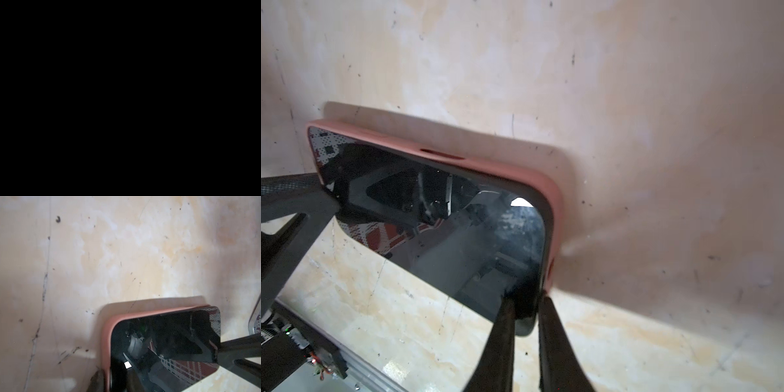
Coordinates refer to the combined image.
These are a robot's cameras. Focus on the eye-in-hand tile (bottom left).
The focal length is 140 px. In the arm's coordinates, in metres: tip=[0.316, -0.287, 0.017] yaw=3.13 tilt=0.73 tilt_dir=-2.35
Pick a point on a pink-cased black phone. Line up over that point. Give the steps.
Pink-cased black phone: pixel (166, 348)
Going straight down, the gripper lands at: (113, 379)
Offset right in the image: about 0.049 m
Offset up in the image: about 0.014 m
Image right, in the arm's axes = (cos(yaw), sin(yaw)) = (cos(3.13), sin(3.13)) = (-1.000, 0.012)
Image up, in the arm's axes = (-sin(yaw), cos(yaw)) = (-0.012, -1.000)
Move = offset right * image right + offset up * image up = 0.049 * (-1.000, 0.012) + 0.014 * (-0.012, -1.000) = (-0.049, -0.013) m
New position = tip + move = (0.316, -0.287) + (-0.049, -0.013) = (0.267, -0.300) m
Distance to move = sqrt((-0.049)^2 + (-0.013)^2) = 0.051 m
Lined up before the move (within 0.02 m)? 0.051 >= 0.02, so no
